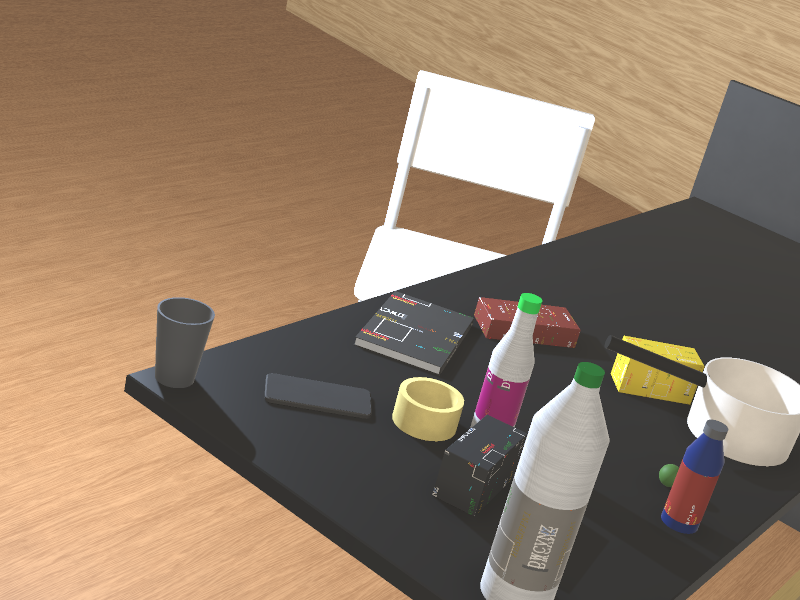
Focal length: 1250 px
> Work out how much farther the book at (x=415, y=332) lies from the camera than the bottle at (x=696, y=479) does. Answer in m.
Around 0.36 m.
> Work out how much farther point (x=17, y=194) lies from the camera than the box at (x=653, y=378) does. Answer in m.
Around 1.81 m.
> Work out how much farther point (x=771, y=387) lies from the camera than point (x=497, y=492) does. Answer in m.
Around 0.35 m.
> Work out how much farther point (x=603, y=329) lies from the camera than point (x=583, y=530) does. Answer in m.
Around 0.60 m.
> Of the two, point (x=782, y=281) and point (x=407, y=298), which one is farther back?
Point (x=782, y=281).
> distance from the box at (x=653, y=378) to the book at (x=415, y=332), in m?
Around 0.39 m.
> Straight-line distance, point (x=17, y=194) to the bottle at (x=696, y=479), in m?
Around 2.74 m.
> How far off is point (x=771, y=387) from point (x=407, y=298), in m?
Around 0.61 m.
